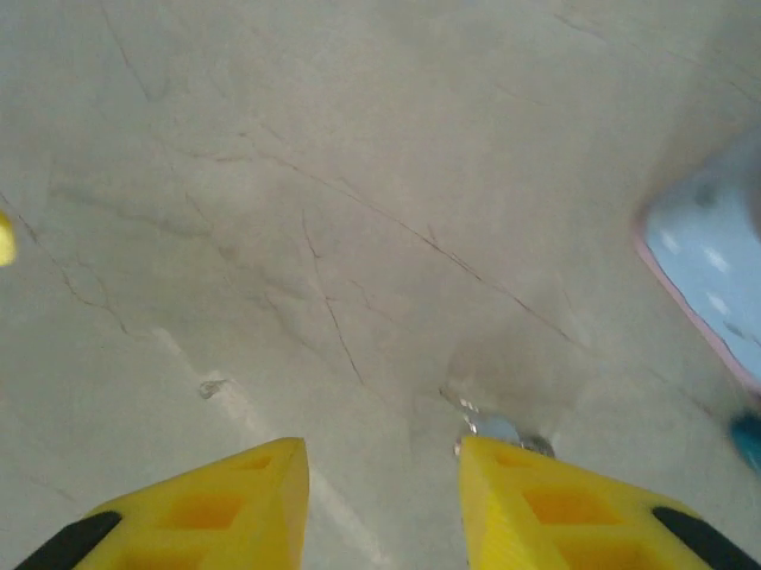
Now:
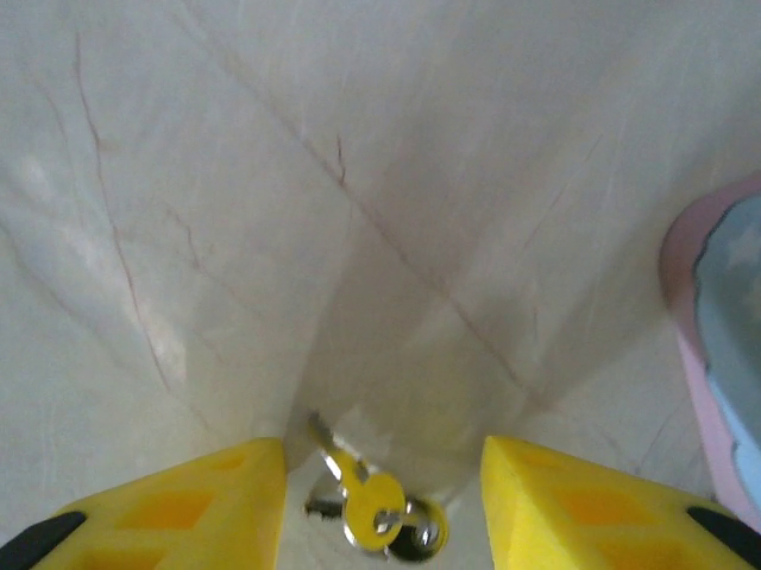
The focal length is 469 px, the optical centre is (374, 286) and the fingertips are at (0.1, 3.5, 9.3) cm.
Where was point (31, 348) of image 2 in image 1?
[289, 371]
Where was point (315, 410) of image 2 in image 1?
[445, 382]
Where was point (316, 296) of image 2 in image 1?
[434, 310]
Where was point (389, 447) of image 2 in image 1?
[496, 400]
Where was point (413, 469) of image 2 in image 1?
[517, 414]
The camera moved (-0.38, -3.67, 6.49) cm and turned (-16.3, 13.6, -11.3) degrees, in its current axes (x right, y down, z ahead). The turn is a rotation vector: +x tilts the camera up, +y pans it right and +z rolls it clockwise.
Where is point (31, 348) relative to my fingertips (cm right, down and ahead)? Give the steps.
In image 1: (289, 371)
Lens distortion: small
With the camera's turn undone = (289, 371) rotated by (16.3, -13.6, 11.3) degrees = (164, 207)
Parallax in y = 207 - 348 = -141 px
Pixels from centre = 207 - 286 = -79 px
Depth = (focal length × move down - pixels from centre × move ahead) / parallax = (469 × (-3.67) - (-79) × 6.49) / (-141) = (-1721.23 - (-512.71)) / (-141) = -1208.52 / (-141) = 8.6 cm
Right of the camera = (x - centre x) × depth / focal length = (31 - 374) × 8.6 / 469 = -6.3 cm
Down from the camera = (y - centre y) × depth / focal length = (348 - 286) × 8.6 / 469 = 1.1 cm
From the fingertips = (right, down, depth) - fingertips = (-6.3, 1.1, 8.6) - (0.1, 3.5, 9.3) = (-6.4, -2.4, -0.7) cm
Between the fingers? no
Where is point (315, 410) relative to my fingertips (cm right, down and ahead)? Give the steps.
In image 1: (445, 382)
Lens distortion: small
With the camera's turn undone = (445, 382) rotated by (16.3, -13.6, 11.3) degrees = (326, 248)
Parallax in y = 248 - 410 = -162 px
Pixels from centre = 248 - 286 = -38 px
Depth = (focal length × move down - pixels from centre × move ahead) / parallax = (469 × (-3.67) - (-38) × 6.49) / (-162) = (-1721.23 - (-246.62)) / (-162) = -1474.61 / (-162) = 9.1 cm
Right of the camera = (x - centre x) × depth / focal length = (315 - 374) × 9.1 / 469 = -1.1 cm
Down from the camera = (y - centre y) × depth / focal length = (410 - 286) × 9.1 / 469 = 2.4 cm
From the fingertips = (right, down, depth) - fingertips = (-1.1, 2.4, 9.1) - (0.1, 3.5, 9.3) = (-1.2, -1.1, -0.2) cm
Between the fingers? maybe
